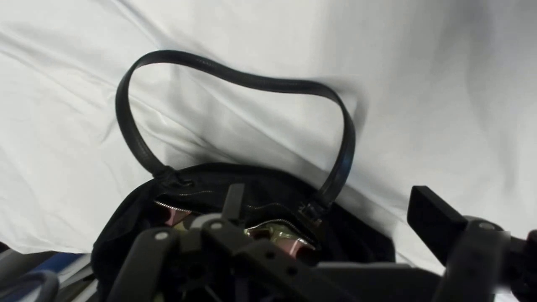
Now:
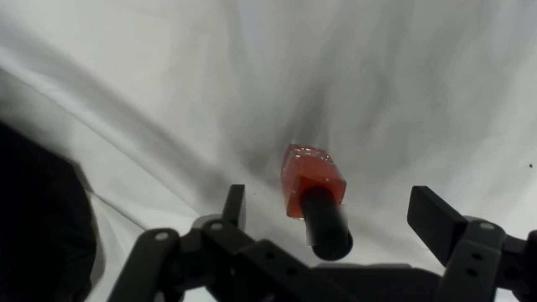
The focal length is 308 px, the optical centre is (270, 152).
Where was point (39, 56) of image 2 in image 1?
[386, 192]
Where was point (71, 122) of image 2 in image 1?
[392, 218]
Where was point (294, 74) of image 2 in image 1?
out of view
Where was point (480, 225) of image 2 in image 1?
on the gripper
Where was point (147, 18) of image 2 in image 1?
[448, 172]
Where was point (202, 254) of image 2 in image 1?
on the gripper
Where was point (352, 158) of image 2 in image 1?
out of view
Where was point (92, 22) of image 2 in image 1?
[414, 174]
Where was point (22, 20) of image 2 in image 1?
[376, 173]
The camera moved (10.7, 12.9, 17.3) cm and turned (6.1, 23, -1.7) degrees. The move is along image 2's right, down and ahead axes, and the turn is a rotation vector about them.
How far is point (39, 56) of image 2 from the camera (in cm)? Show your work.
In image 1: (386, 192)
Lens distortion: small
Without the rotation = (386, 192) rotated by (-6.1, -23, 1.7) degrees = (256, 224)
Shift in x = 256 - 39 = 217 px
Pixels from centre = 256 - 270 = -14 px
Depth = (focal length * move right - pixels from centre * move ahead) / shift = (308 * 10.7 - (-14) * 17.3) / 217 = (3295.6 - (-242.2)) / 217 = 3537.8 / 217 = 16.3 cm
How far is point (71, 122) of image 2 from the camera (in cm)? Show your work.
In image 1: (392, 218)
Lens distortion: small
Without the rotation = (392, 218) rotated by (-6.1, -23, 1.7) degrees = (262, 249)
Shift in x = 262 - 71 = 191 px
Pixels from centre = 262 - 270 = -8 px
Depth = (focal length * move right - pixels from centre * move ahead) / shift = (308 * 10.7 - (-8) * 17.3) / 191 = (3295.6 - (-138.4)) / 191 = 3434 / 191 = 18.0 cm
